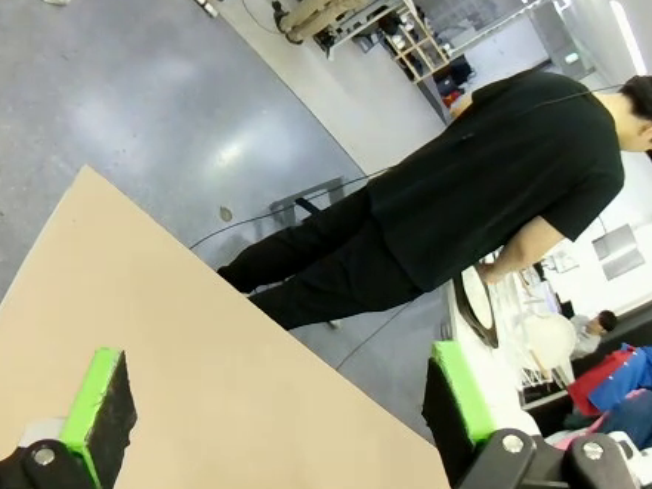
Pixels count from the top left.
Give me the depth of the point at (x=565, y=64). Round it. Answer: 555 centimeters
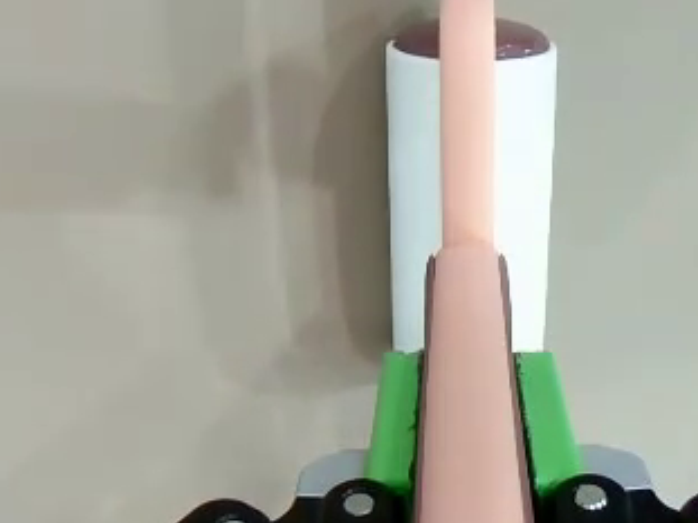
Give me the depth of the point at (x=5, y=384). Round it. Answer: 18 centimeters
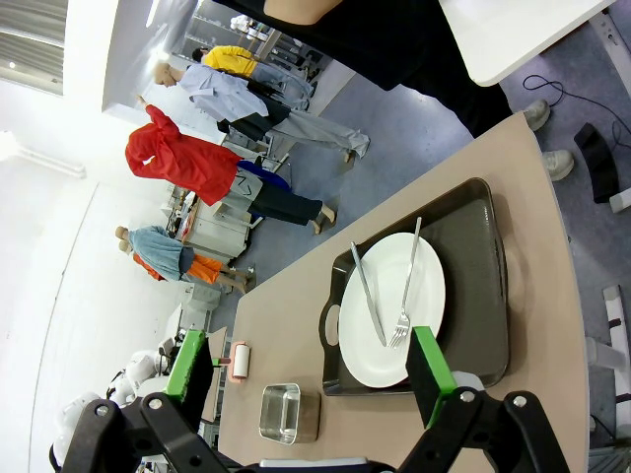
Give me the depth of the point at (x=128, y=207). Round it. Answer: 491 centimeters
